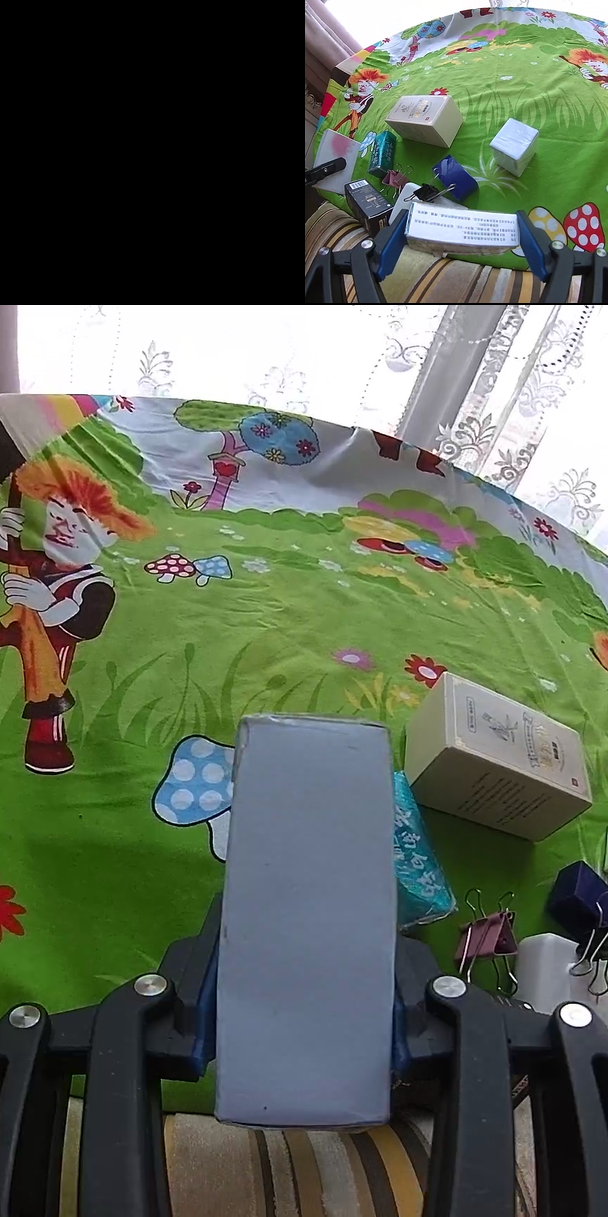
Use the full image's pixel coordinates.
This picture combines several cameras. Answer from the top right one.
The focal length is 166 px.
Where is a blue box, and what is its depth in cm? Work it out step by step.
Location: (456, 178)
Edge pixels: (444, 187), (464, 169)
Size in the image = √((464 - 444)² + (187 - 169)²) = 27 px
True size ≈ 2.9 cm
Depth = focal length · true size / size in the image = 166 · 2.9 / 27 = 17.8 cm
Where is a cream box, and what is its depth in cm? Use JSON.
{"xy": [425, 120], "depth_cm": 18.7}
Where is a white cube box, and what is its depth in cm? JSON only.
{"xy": [514, 146], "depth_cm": 14.7}
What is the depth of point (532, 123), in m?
0.199
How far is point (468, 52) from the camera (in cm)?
32.9
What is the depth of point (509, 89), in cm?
23.6
